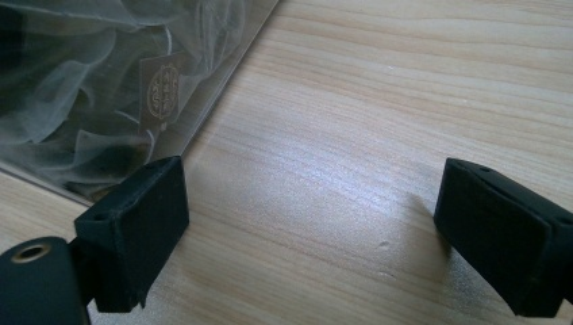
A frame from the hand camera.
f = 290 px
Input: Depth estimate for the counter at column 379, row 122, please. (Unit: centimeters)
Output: 11.6 centimeters
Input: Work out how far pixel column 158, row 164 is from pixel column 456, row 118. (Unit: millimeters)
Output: 111 millimeters
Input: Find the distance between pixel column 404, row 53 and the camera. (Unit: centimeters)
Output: 13.2 centimeters
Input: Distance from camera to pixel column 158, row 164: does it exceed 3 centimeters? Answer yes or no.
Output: Yes
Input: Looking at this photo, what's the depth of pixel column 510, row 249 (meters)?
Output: 0.064 meters
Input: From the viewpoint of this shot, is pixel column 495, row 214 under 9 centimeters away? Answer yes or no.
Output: Yes
